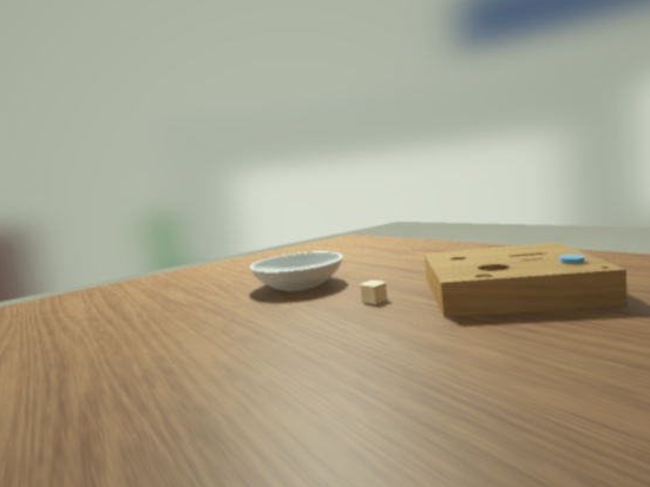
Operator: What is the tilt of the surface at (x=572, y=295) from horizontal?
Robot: 90 deg
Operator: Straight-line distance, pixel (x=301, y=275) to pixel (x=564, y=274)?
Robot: 14 inches
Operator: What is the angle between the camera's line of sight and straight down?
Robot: 82 deg
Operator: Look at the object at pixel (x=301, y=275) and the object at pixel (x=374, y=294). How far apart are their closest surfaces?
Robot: 4 inches
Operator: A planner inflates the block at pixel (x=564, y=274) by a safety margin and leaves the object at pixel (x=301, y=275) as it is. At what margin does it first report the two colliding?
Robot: 5 inches
